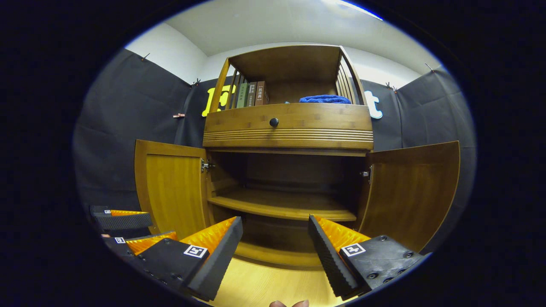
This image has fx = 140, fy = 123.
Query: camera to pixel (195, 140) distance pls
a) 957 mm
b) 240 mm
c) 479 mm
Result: a
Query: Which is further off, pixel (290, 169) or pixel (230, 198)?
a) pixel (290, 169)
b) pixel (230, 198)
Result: a
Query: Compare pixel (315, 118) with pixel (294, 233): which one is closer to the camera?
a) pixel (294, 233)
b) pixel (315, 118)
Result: b
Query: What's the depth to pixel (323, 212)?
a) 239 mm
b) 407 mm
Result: b
